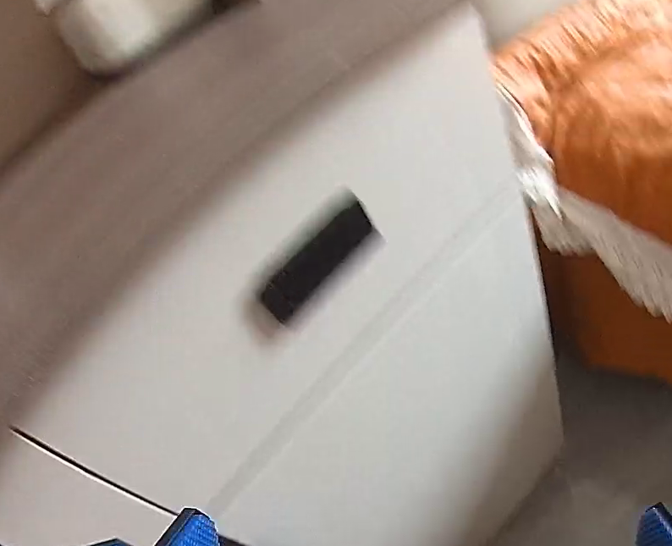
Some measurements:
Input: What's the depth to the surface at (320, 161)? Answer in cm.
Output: The depth of the surface at (320, 161) is 25.4 cm.
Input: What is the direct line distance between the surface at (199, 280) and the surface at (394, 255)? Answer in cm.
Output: The actual distance between the surface at (199, 280) and the surface at (394, 255) is close to 12.7 cm.
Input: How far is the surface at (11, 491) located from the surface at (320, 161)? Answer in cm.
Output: The straight-line distance between the surface at (11, 491) and the surface at (320, 161) is 22.0 cm.
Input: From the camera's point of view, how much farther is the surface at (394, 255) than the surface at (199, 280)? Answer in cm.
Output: Along the optical axis, the surface at (394, 255) is offset behind the surface at (199, 280) by 7.7 cm.
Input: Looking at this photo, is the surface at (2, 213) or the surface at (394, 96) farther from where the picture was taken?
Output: Comparing the surface at (394, 96) and the surface at (2, 213), the more distant object is the surface at (2, 213).
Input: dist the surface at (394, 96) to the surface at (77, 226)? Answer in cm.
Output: The estimated distance from the surface at (77, 226) to the surface at (394, 96) is 17.0 cm.
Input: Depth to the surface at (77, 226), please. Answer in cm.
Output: Relative to the camera, the surface at (77, 226) sits at a depth of 22.3 cm.
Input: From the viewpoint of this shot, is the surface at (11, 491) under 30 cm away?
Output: yes
